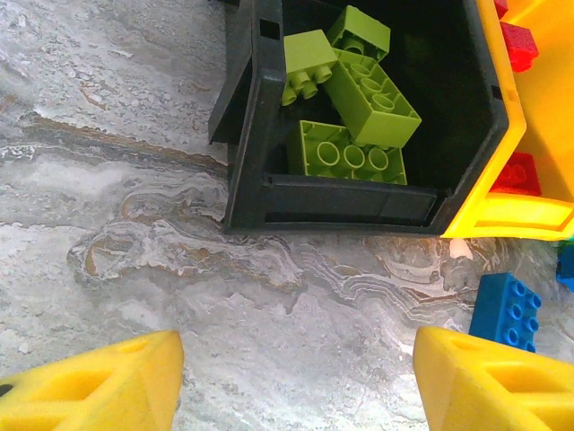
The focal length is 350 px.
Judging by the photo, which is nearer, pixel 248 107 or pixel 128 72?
pixel 248 107

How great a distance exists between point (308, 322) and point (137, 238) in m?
0.091

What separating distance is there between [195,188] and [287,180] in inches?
2.15

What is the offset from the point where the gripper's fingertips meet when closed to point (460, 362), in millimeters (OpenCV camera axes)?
(32, -6, -24)

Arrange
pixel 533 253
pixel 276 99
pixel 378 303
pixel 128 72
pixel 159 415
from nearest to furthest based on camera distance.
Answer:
1. pixel 159 415
2. pixel 276 99
3. pixel 128 72
4. pixel 378 303
5. pixel 533 253

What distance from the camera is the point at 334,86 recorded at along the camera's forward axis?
0.613 feet

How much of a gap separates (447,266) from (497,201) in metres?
0.057

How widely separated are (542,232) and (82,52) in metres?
0.280

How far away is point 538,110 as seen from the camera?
0.250 metres

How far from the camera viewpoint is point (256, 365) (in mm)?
162

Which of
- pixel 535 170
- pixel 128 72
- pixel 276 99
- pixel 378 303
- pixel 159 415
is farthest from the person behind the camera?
pixel 535 170

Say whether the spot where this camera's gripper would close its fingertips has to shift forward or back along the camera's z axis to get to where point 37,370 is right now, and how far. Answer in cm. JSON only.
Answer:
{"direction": "back", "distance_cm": 2.4}

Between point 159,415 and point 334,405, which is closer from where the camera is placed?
point 159,415

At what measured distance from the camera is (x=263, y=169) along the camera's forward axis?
0.130 metres

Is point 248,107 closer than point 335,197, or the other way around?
point 248,107

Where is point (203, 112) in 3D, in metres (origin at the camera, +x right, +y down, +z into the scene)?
(-0.046, -0.054, 0.184)

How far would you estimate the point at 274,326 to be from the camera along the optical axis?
17.0cm

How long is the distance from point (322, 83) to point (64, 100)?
0.134 meters

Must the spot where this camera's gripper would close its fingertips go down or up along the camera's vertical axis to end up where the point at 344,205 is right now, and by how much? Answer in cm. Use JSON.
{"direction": "up", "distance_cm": 4.0}

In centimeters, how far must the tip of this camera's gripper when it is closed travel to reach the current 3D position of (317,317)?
9.1

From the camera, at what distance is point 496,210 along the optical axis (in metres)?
0.195

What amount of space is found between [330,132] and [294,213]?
0.057 meters

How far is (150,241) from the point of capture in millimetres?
156

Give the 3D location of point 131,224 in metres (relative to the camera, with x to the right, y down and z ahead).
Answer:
(-0.071, 0.004, 0.155)

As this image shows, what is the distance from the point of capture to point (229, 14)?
0.204 m

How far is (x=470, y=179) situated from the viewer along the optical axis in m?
0.168

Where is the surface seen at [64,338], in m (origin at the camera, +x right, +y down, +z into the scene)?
(-0.087, 0.047, 0.134)
